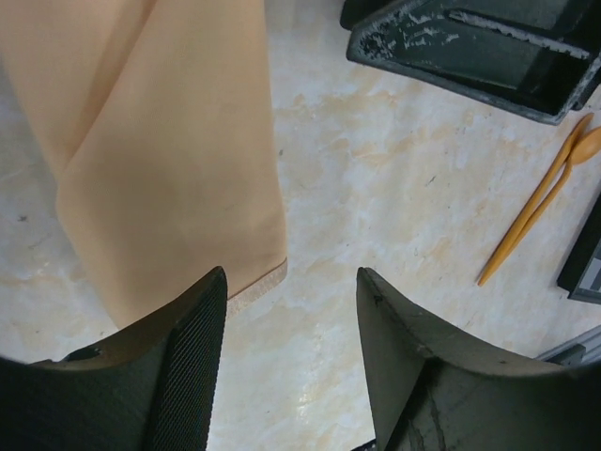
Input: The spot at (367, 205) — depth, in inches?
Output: Estimated at 9.6 inches.
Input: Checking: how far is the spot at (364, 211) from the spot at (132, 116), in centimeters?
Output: About 14.4 centimeters, straight-line.
